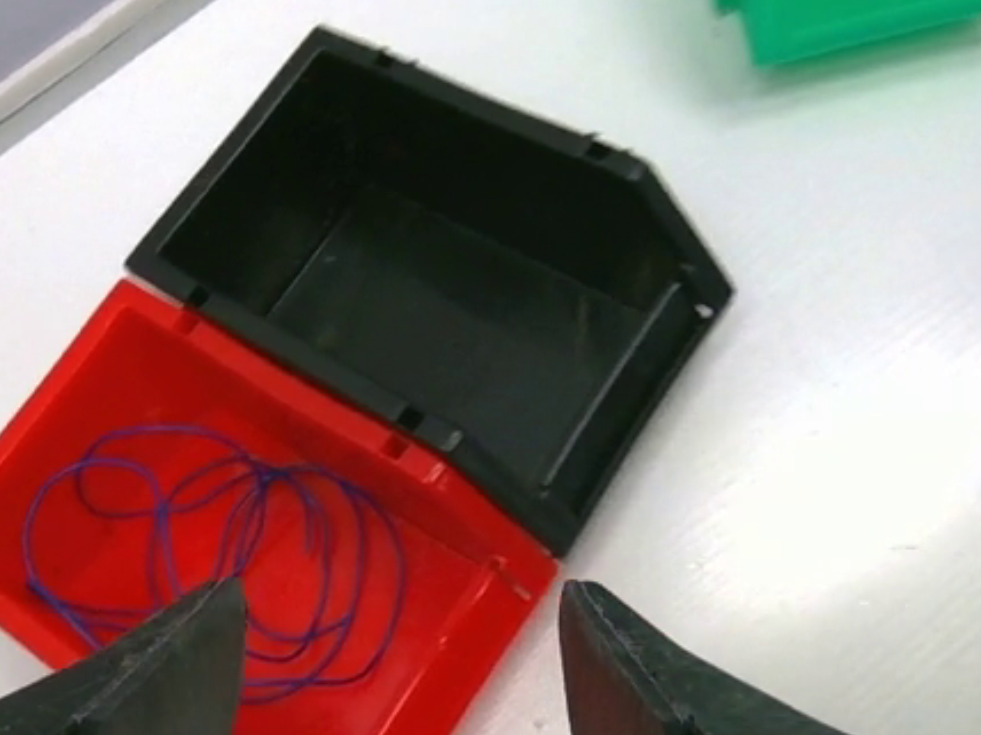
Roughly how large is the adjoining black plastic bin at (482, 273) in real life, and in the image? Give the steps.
Physical size ≈ 17.8 cm
Opposite edges: (243, 121), (659, 397)
Size in the image = √((659 - 243)² + (397 - 121)²) = 499 px
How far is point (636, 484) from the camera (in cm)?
33.9
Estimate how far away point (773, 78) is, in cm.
38.0
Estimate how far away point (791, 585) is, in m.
0.32
